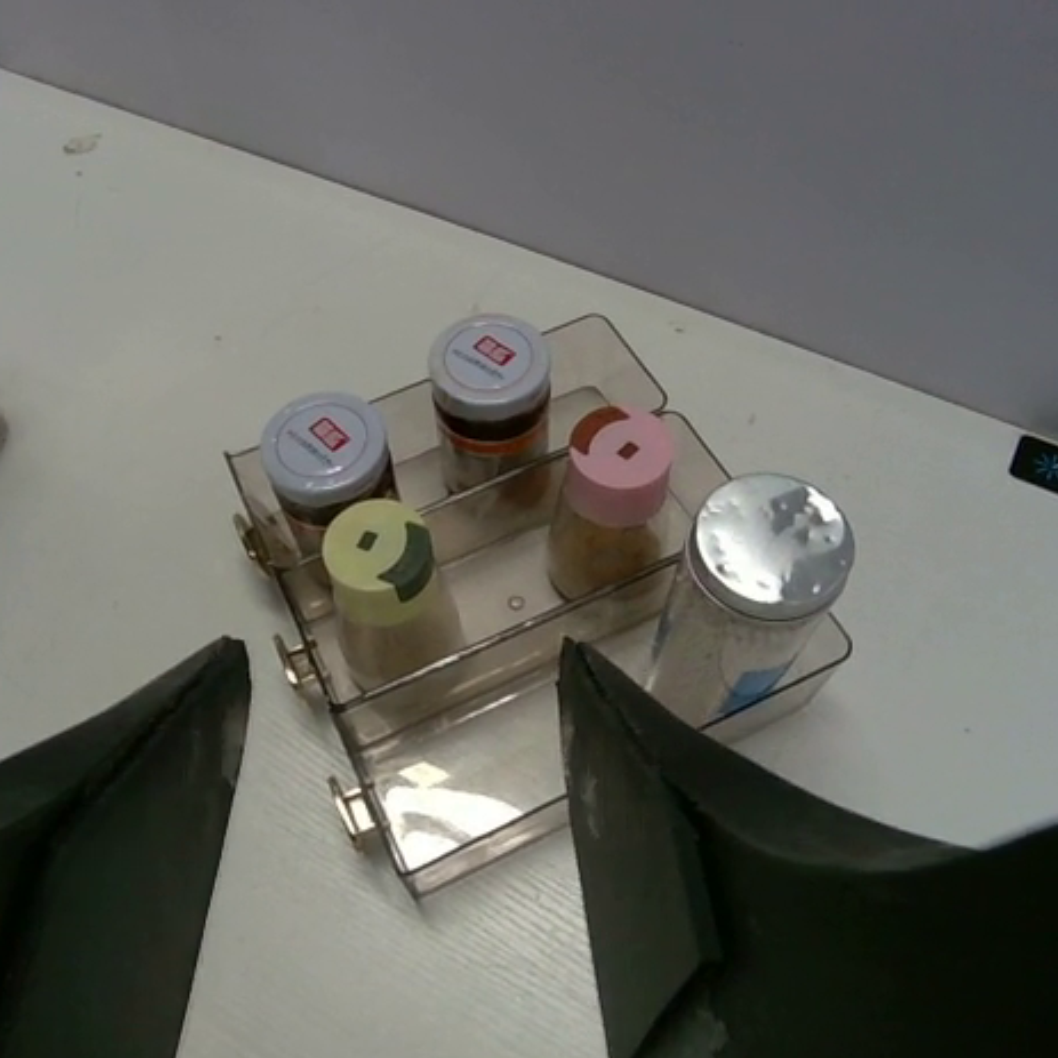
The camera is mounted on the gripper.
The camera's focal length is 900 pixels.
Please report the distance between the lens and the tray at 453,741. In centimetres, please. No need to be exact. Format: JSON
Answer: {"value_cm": 45}
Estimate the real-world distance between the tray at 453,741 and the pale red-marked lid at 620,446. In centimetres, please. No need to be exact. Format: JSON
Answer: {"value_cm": 17}
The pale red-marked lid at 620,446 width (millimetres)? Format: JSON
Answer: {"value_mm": 43}
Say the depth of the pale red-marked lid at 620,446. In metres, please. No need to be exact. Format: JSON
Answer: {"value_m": 0.40}
